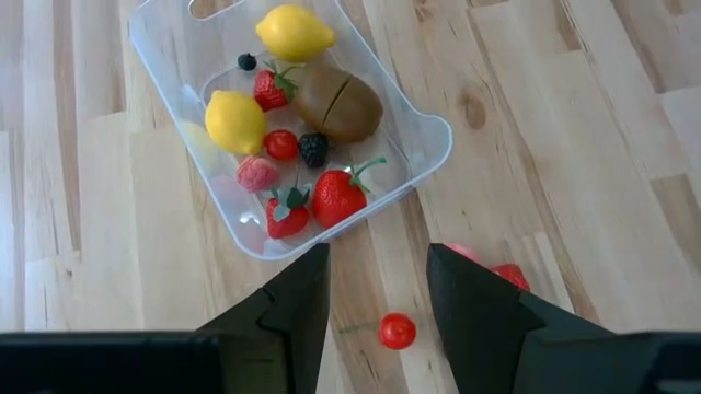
If the cherry tomato located at (398, 328) should be pushed toward the strawberry located at (274, 88), do the fingers go on its left or right side in the camera image? Answer: right
If the strawberry located at (274, 88) slid into the cherry tomato located at (398, 328), which way would the cherry tomato located at (398, 328) get knocked from the camera's view, left or right? Answer: right
